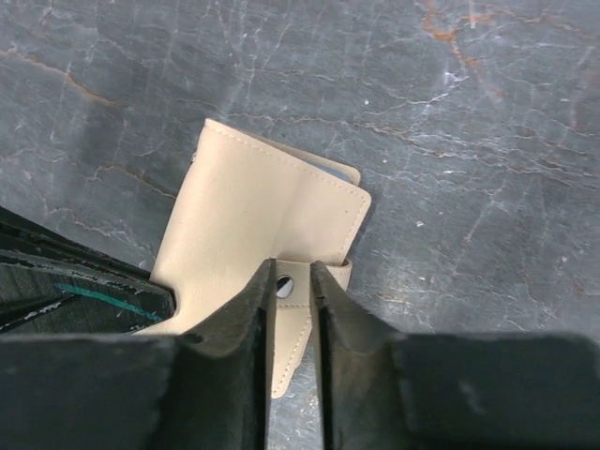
How far ahead of the fingertips, along the approach axis, is the card holder seen at (x=259, y=199)?
Answer:
Roughly 1.9 centimeters ahead of the tips.
Determine if the card holder seen at (x=259, y=199) is positioned left of the end effector.
Answer:
Yep.
